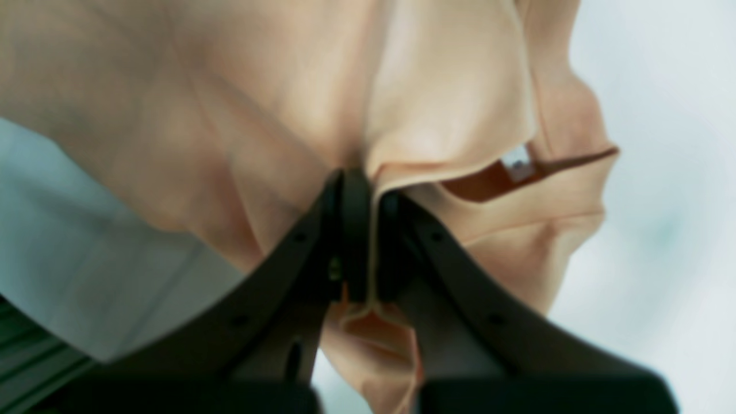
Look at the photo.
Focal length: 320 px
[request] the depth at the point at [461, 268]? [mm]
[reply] 72 millimetres
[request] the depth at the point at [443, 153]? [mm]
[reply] 115 millimetres
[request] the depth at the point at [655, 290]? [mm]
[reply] 152 millimetres
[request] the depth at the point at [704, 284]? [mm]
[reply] 149 millimetres
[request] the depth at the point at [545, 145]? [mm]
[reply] 127 millimetres
